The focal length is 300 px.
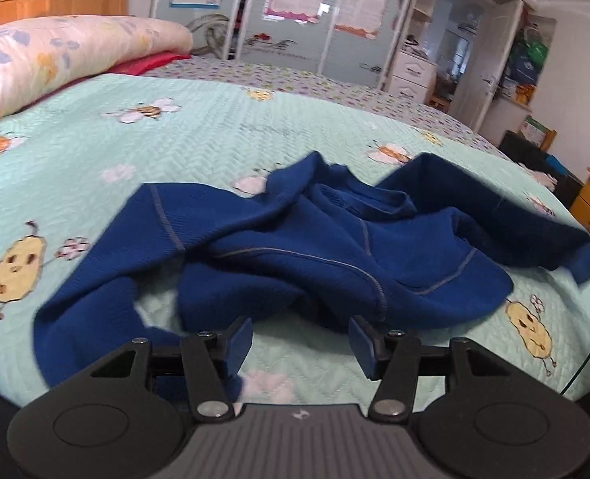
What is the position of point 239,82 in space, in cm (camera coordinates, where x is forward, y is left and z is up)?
(95.6, 19.9, 56.4)

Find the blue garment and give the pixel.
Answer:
(305, 253)

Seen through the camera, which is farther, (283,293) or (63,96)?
(63,96)

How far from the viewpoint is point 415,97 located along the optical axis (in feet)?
7.569

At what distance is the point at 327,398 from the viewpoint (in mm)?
189

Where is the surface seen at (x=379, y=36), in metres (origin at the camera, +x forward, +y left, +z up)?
(2.015, -0.693, 1.707)

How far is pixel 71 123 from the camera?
44.1cm

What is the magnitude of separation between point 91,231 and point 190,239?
12.9 cm

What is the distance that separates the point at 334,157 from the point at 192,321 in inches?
16.37

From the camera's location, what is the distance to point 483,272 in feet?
1.020

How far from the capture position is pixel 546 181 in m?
1.408

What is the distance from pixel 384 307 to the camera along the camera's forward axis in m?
0.214

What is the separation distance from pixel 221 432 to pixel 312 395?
15.2 cm

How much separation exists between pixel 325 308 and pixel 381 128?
28.23 inches

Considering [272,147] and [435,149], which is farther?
[435,149]

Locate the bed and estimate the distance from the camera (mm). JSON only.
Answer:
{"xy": [264, 136], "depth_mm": 541}

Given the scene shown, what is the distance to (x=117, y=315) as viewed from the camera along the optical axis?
18.0 cm

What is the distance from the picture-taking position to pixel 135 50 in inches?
32.26

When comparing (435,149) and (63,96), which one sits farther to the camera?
(435,149)
